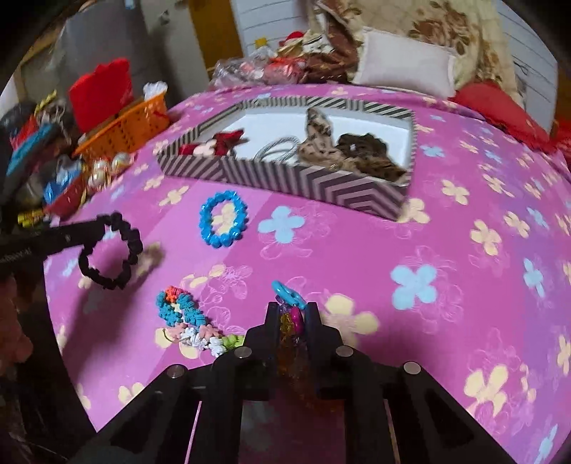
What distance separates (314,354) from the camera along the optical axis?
0.074 metres

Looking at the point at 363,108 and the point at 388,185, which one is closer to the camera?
the point at 388,185

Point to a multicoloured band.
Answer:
(189, 321)

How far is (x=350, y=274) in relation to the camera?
5.74 inches

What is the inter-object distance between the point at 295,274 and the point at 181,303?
84 millimetres

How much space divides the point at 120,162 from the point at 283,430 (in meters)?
0.541

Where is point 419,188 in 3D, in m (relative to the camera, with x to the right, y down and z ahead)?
(0.136, -0.067, 0.189)

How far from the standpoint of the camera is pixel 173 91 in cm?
123.1

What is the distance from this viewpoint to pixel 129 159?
1.234ft

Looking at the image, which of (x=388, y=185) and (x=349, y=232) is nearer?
(x=388, y=185)

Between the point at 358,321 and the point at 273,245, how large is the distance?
8.5 centimetres

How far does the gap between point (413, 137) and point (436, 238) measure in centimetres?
13.6

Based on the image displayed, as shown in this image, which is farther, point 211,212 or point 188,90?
point 188,90

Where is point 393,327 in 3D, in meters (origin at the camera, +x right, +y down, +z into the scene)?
(0.065, 0.045, 0.118)

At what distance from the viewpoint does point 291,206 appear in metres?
0.196

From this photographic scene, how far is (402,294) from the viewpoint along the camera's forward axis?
130 mm

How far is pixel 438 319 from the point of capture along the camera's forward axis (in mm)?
114

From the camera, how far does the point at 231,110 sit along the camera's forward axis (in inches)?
13.96
